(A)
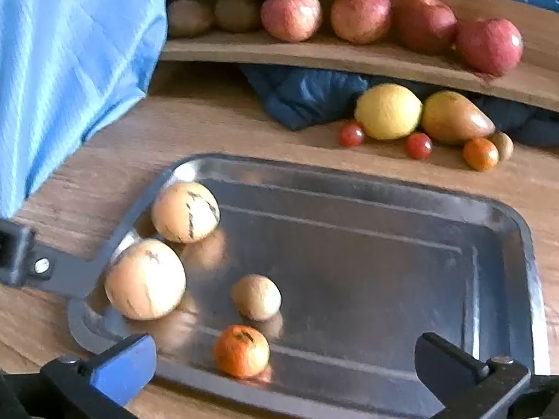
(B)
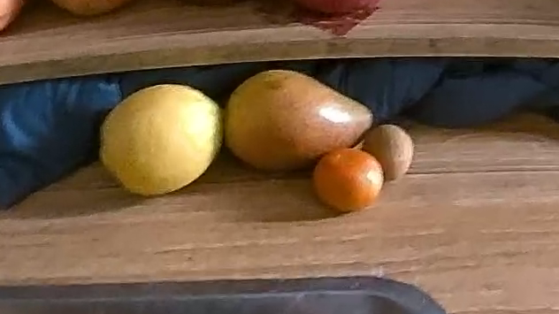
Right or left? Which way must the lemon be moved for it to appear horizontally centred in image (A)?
Left
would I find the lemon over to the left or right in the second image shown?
Left
